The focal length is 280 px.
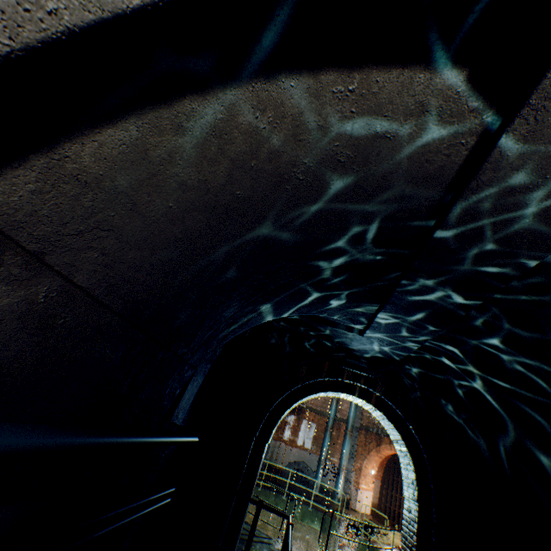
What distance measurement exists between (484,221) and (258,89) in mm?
1851

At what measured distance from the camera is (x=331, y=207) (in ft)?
6.89

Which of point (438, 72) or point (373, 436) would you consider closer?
point (438, 72)

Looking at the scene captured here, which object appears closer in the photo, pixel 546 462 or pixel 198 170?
pixel 198 170

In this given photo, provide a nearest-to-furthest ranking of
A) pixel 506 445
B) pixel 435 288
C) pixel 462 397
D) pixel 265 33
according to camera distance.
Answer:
pixel 265 33 < pixel 435 288 < pixel 506 445 < pixel 462 397

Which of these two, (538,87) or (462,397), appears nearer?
(538,87)

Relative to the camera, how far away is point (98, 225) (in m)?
1.17

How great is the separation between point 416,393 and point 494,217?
199 inches

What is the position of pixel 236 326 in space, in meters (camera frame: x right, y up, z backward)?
(-0.42, -0.55, -2.94)

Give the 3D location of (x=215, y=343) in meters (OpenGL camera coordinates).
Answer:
(-0.61, -0.69, -2.81)

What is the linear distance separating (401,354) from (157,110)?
16.2 feet

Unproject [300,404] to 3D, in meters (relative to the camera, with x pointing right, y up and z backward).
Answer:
(1.69, -8.84, -18.92)

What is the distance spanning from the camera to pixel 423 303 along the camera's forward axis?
3.20 metres

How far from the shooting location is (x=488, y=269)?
2416 mm

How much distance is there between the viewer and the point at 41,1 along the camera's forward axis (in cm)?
57

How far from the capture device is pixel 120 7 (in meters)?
0.65

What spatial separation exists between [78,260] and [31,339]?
37 cm

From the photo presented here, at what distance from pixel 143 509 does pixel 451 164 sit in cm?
359

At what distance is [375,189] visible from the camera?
2021 millimetres

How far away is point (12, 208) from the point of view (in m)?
0.90

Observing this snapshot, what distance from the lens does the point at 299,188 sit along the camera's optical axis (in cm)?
183

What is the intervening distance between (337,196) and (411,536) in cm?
695

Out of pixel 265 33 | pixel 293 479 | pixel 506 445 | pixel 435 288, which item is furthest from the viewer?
pixel 293 479
